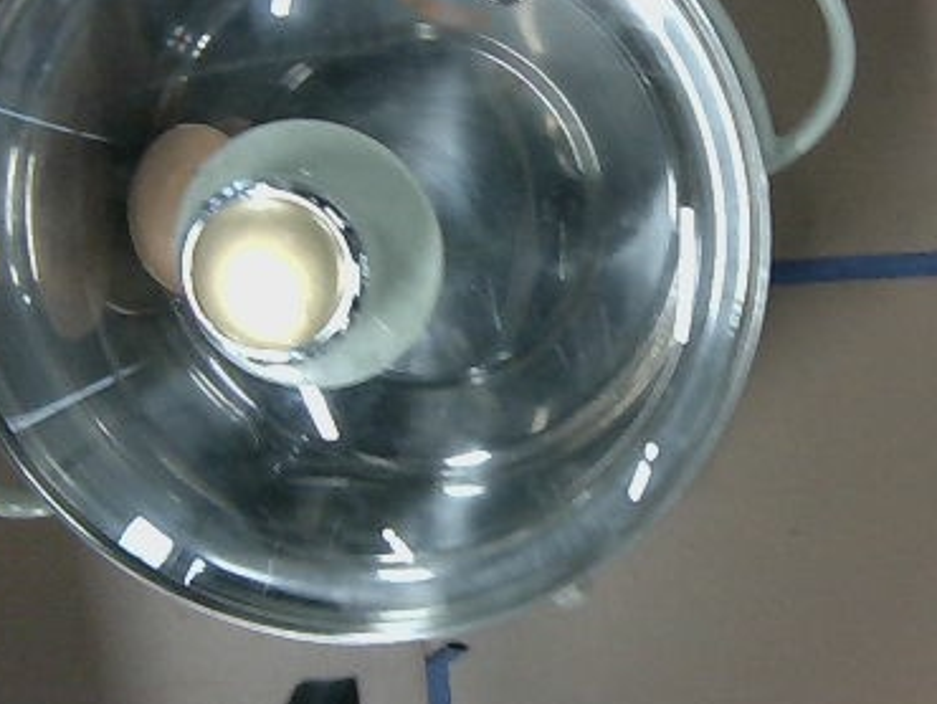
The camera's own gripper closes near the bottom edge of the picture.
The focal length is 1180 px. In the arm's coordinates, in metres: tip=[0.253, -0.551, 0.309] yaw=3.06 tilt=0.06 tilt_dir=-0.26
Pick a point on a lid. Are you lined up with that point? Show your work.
Lid: at (563, 122)
Spot straight below the gripper: (700, 413)
Gap right in the picture ≈ -0.044 m
Gap up in the picture ≈ 0.086 m
Picture right, in the arm's axes = (cos(yaw), sin(yaw)) = (cos(3.06), sin(3.06)) = (-0.997, 0.082)
Picture up, in the arm's axes = (-sin(yaw), cos(yaw)) = (-0.082, -0.997)
Move = gap right × picture right + gap up × picture up = -0.044 × (-0.997, 0.082) + 0.086 × (-0.082, -0.997) = (0.037, -0.089) m
New position = tip + move = (0.253, -0.551) + (0.037, -0.089) = (0.290, -0.640) m
Length of the move = √(0.037² + (-0.089)²) = 0.096 m
Lined up (within 0.02 m)? 0.096 ≥ 0.02, so no
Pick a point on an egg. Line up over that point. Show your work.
Egg: at (158, 191)
Spot straight below the gripper: (700, 413)
Gap right in the picture ≈ -0.177 m
Gap up in the picture ≈ 0.067 m
Picture right, in the arm's axes = (cos(yaw), sin(yaw)) = (cos(3.06), sin(3.06)) = (-0.997, 0.082)
Picture up, in the arm's axes = (-sin(yaw), cos(yaw)) = (-0.082, -0.997)
Move = gap right × picture right + gap up × picture up = -0.177 × (-0.997, 0.082) + 0.067 × (-0.082, -0.997) = (0.171, -0.081) m
New position = tip + move = (0.253, -0.551) + (0.171, -0.081) = (0.424, -0.632) m
Length of the move = √(0.171² + (-0.081)²) = 0.189 m
Lined up already (within 0.02 m)? 0.189 ≥ 0.02, so no
